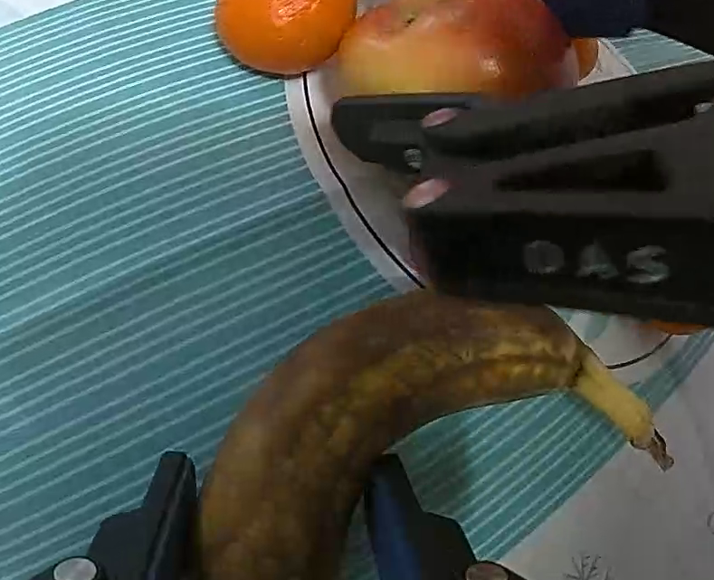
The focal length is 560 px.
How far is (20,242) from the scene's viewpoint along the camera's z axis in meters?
0.131

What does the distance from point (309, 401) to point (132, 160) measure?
0.095m

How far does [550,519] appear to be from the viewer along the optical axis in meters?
0.156

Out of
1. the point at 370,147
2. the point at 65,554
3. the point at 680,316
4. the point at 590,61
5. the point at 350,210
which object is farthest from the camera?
the point at 590,61

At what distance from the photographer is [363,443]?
3.91 inches

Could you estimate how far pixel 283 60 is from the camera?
0.159 metres

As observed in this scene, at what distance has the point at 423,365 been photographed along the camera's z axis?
0.108 meters

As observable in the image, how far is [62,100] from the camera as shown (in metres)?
0.148

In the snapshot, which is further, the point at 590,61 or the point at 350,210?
the point at 590,61

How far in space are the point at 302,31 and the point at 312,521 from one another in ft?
0.434

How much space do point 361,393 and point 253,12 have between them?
0.383 ft

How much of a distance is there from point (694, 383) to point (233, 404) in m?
0.182

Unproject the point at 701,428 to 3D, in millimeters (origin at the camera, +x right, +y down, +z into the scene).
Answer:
(143, 52, 191)

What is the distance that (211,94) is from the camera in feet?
0.542

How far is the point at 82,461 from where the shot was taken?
119mm

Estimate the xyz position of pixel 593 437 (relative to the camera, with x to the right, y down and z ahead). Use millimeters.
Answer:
(80, 47, 170)

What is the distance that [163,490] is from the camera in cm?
9.2

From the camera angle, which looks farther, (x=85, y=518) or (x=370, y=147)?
(x=370, y=147)

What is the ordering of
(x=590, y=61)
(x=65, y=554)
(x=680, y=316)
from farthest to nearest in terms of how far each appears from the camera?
(x=590, y=61) > (x=65, y=554) > (x=680, y=316)

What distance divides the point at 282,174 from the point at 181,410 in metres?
0.075

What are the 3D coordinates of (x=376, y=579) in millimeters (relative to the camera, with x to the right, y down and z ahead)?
(7, 76, 133)

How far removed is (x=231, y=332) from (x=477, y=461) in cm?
7.9

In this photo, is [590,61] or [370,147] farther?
[590,61]
